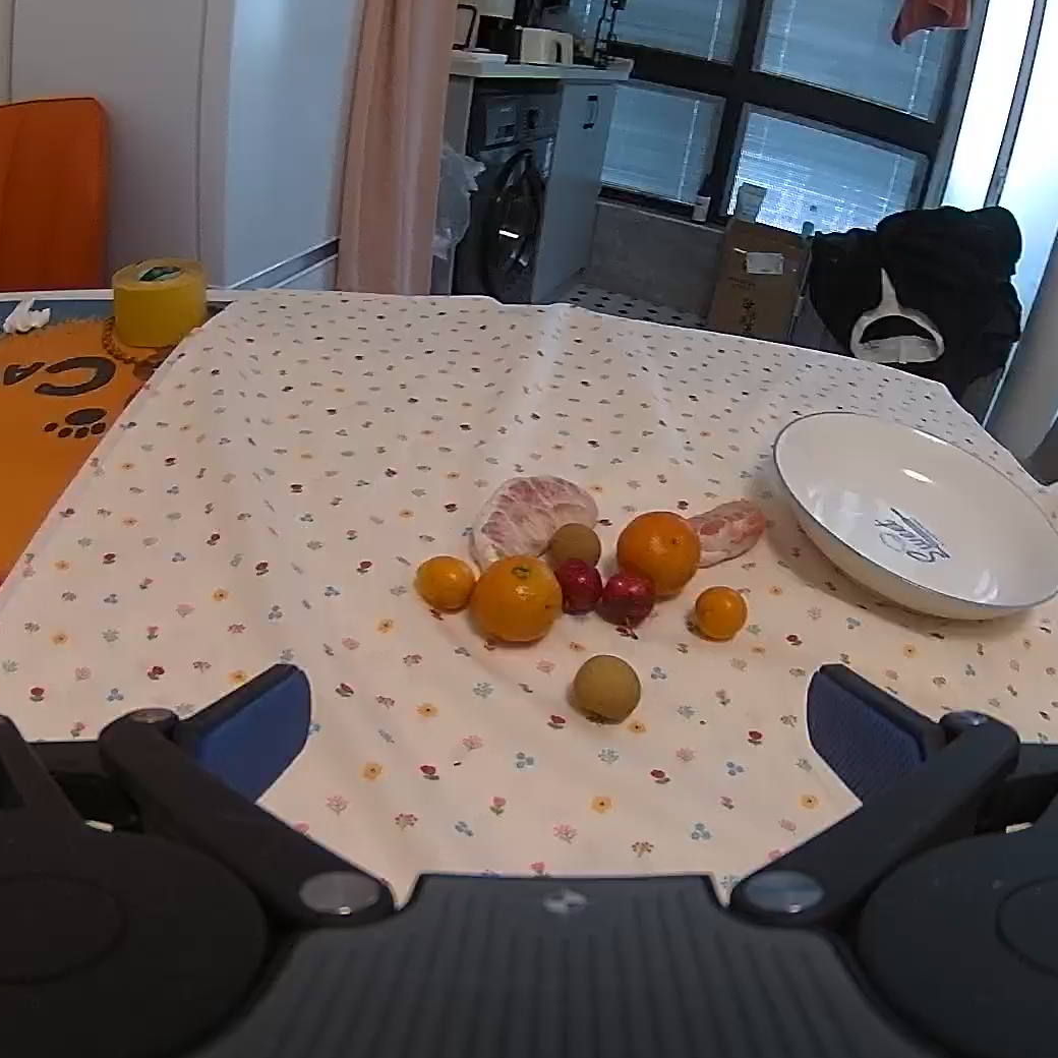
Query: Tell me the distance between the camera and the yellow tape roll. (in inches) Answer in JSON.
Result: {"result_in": 20.2}
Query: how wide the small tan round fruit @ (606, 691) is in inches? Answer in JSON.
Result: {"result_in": 1.1}
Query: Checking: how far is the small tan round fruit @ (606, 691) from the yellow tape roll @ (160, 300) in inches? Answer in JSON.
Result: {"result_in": 17.8}
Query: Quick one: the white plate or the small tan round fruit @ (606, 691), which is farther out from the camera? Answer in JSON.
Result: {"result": "white plate"}
